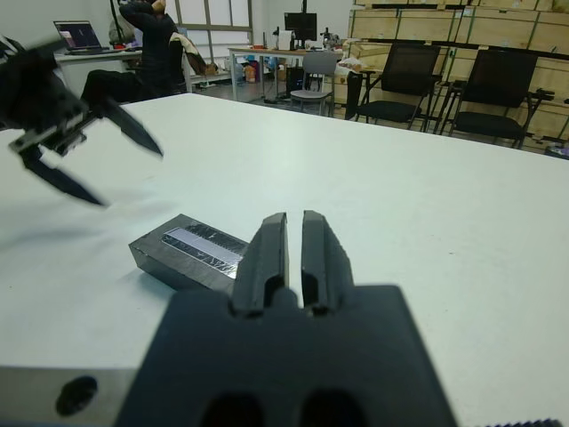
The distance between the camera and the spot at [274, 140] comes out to 524 millimetres.
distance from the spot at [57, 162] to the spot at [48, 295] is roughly 332 millimetres
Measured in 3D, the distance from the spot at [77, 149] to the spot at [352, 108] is 2440 millimetres.
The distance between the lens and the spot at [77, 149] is 472 millimetres.
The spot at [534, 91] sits 1977 millimetres from the camera.
